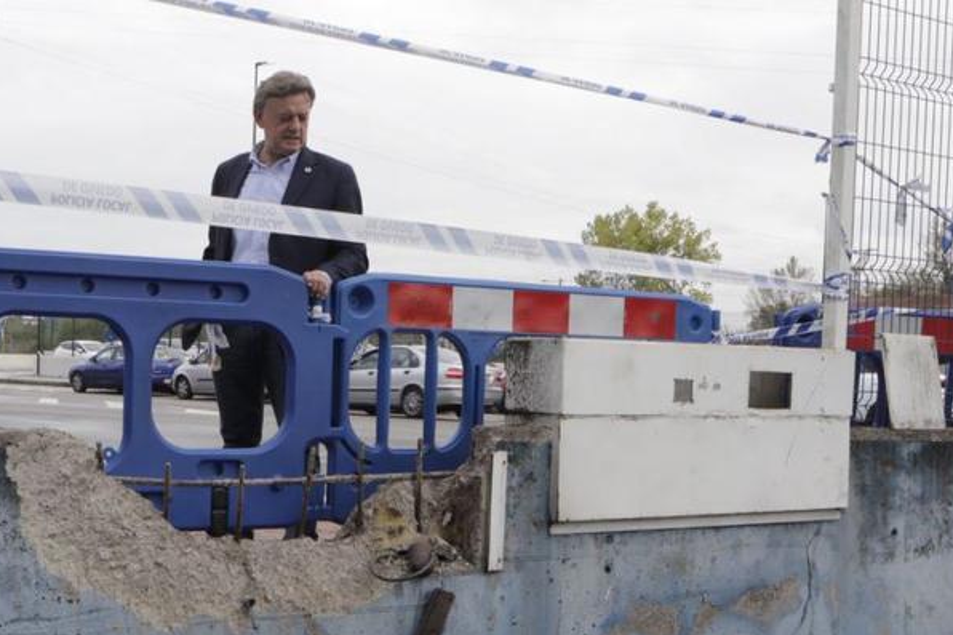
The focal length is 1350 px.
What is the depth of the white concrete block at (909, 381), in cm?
540.6
